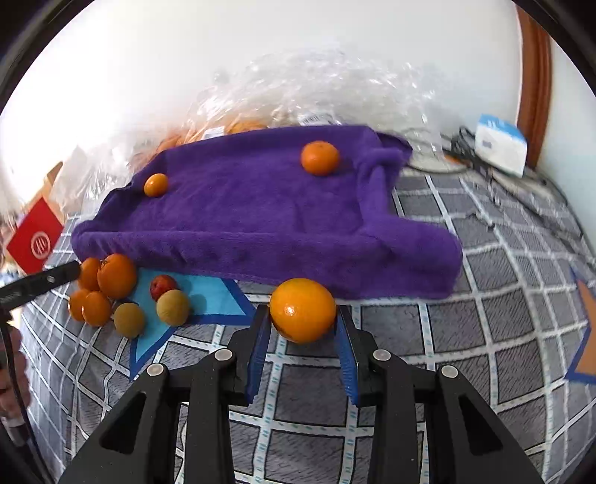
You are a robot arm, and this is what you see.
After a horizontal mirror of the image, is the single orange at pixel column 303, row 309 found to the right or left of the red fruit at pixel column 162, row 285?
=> left
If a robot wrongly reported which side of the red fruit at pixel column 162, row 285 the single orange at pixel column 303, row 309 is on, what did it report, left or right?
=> left
